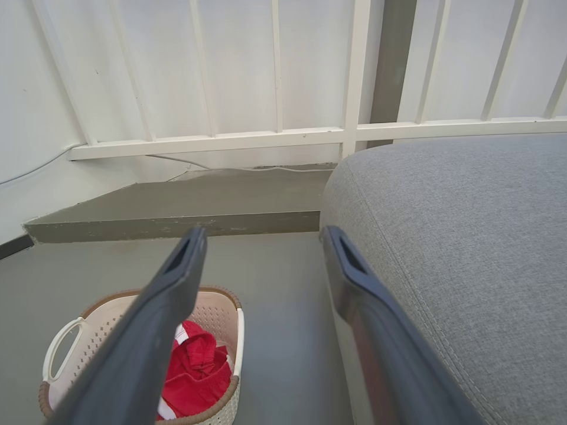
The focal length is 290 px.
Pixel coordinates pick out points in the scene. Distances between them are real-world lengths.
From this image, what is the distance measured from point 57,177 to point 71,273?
322 millimetres

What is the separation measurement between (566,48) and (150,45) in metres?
1.204

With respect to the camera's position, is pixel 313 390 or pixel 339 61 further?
pixel 339 61

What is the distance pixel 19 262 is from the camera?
784 millimetres

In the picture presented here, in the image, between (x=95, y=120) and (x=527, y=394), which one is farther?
(x=95, y=120)

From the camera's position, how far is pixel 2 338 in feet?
1.894

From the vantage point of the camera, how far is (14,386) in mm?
492

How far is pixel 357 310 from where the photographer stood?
0.082m

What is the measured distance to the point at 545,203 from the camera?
12.88 inches

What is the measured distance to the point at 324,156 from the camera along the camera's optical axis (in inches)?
43.99

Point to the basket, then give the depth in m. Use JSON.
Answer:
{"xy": [218, 310], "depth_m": 0.524}

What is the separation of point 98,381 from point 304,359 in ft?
1.824

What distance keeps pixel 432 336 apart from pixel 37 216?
108.6 cm

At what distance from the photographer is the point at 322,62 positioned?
0.969 metres

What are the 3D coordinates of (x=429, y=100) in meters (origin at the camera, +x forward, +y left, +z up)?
(0.833, -0.400, 0.310)

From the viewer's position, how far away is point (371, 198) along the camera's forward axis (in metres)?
0.413

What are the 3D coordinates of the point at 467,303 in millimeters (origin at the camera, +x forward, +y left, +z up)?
(249, -149, -74)

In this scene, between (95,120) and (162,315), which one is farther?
(95,120)
